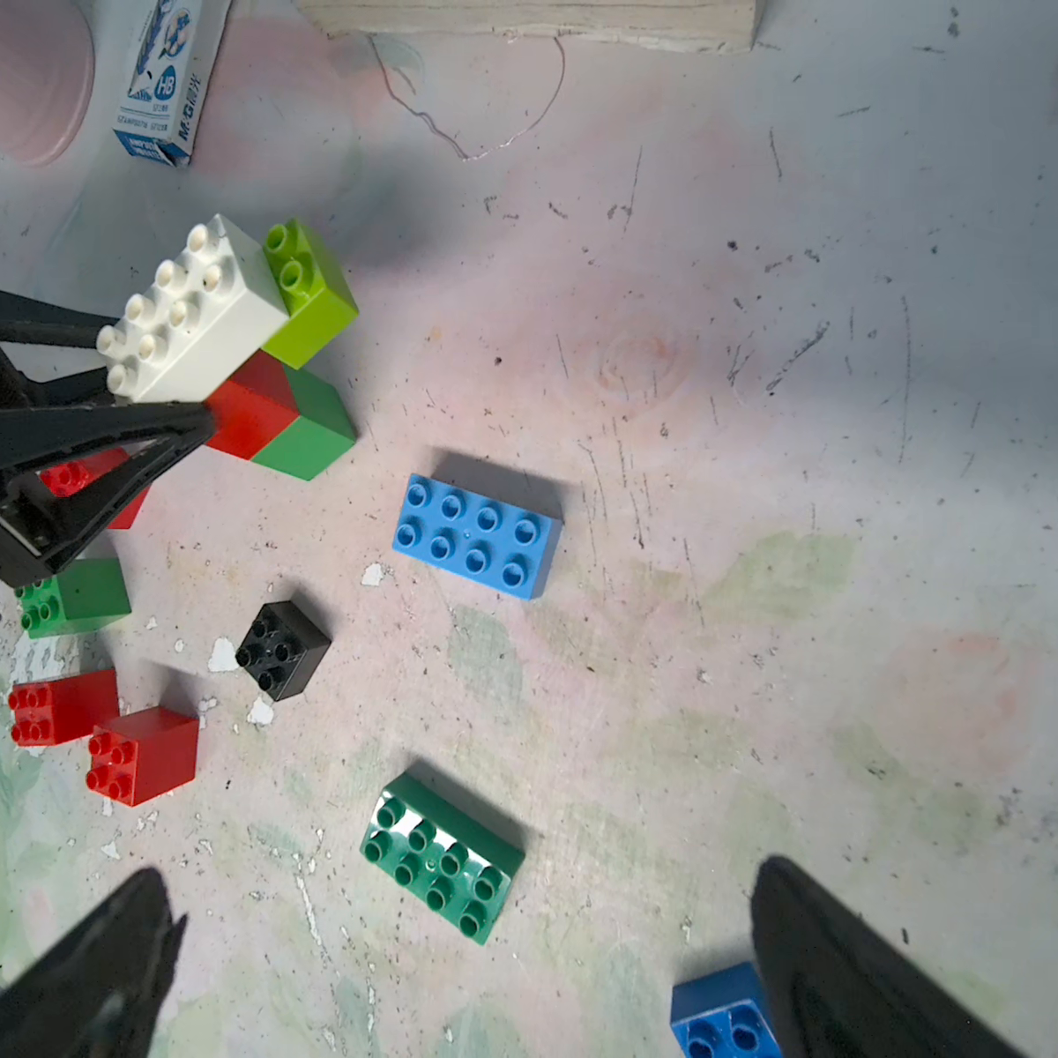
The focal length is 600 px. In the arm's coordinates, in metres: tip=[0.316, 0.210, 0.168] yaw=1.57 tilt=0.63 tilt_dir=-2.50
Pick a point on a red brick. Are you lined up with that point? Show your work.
Red brick: pixel (247, 403)
Where the gripper would land if it went straight down: (608, 694)
Error right in the image: about -0.121 m
Error up in the image: about 0.103 m
Image right, in the arm's axes = (cos(yaw), sin(yaw)) = (cos(1.57), sin(1.57)) = (0.001, 1.000)
Image up, in the arm's axes = (-sin(yaw), cos(yaw)) = (-1.000, 0.001)
Move = error right * image right + error up * image up = -0.121 * (0.001, 1.000) + 0.103 * (-1.000, 0.001) = (-0.103, -0.121) m
Target = tip + move = (0.316, 0.210) + (-0.103, -0.121) = (0.213, 0.089) m
Distance to move = sqrt((-0.103)^2 + (-0.121)^2) = 0.159 m
Lined up (within 0.02 m)? 0.159 >= 0.02, so no
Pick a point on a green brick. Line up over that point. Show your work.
Green brick: pixel (313, 430)
Where the gripper would land if it went straight down: (608, 694)
Error right in the image: about -0.119 m
Error up in the image: about 0.101 m
Image right, in the arm's axes = (cos(yaw), sin(yaw)) = (cos(1.57), sin(1.57)) = (0.001, 1.000)
Image up, in the arm's axes = (-sin(yaw), cos(yaw)) = (-1.000, 0.001)
Move = error right * image right + error up * image up = -0.119 * (0.001, 1.000) + 0.101 * (-1.000, 0.001) = (-0.101, -0.119) m
Target = tip + move = (0.316, 0.210) + (-0.101, -0.119) = (0.215, 0.091) m
Distance to move = sqrt((-0.101)^2 + (-0.119)^2) = 0.156 m
Already lined up (within 0.02 m)? 0.156 >= 0.02, so no
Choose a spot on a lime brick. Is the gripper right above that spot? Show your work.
Lime brick: pixel (313, 294)
Where the gripper would land if it went straight down: (608, 694)
Error right in the image: about -0.080 m
Error up in the image: about 0.129 m
Image right, in the arm's axes = (cos(yaw), sin(yaw)) = (cos(1.57), sin(1.57)) = (0.001, 1.000)
Image up, in the arm's axes = (-sin(yaw), cos(yaw)) = (-1.000, 0.001)
Move = error right * image right + error up * image up = -0.080 * (0.001, 1.000) + 0.129 * (-1.000, 0.001) = (-0.129, -0.080) m
Target = tip + move = (0.316, 0.210) + (-0.129, -0.080) = (0.187, 0.130) m
Distance to move = sqrt((-0.129)^2 + (-0.080)^2) = 0.152 m
Lined up (within 0.02 m)? 0.152 >= 0.02, so no
